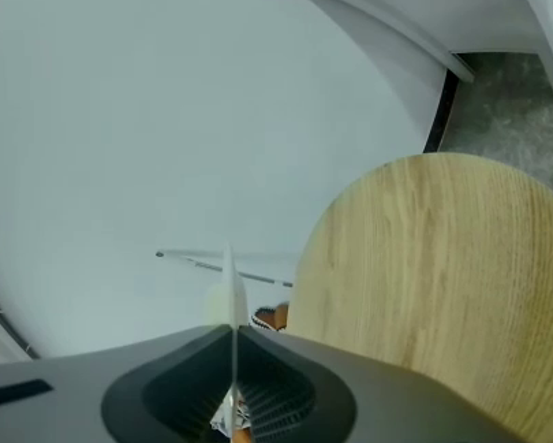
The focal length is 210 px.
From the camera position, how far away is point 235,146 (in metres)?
0.639

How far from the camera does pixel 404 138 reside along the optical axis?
0.759 m

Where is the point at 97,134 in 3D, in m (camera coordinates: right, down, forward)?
(-0.571, -0.294, 0.494)

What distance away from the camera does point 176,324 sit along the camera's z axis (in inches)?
40.17

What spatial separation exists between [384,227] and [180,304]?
1.014m

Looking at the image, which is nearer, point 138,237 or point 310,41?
point 310,41

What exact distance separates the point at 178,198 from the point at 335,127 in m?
0.604

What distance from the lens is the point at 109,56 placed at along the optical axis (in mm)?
396

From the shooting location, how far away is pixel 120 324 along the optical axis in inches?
37.18

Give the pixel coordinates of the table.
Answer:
[463, 290]

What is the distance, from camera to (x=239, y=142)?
0.636m

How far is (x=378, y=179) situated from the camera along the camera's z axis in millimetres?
289

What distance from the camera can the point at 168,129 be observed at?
0.557m

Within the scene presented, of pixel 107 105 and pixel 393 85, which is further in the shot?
pixel 393 85

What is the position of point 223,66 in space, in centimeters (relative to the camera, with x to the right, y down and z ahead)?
(-14.0, -45.7, 51.1)

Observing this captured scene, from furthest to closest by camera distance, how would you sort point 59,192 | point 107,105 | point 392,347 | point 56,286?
point 56,286
point 59,192
point 107,105
point 392,347

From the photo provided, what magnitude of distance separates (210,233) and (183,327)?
694 mm

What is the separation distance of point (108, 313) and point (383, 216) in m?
1.366
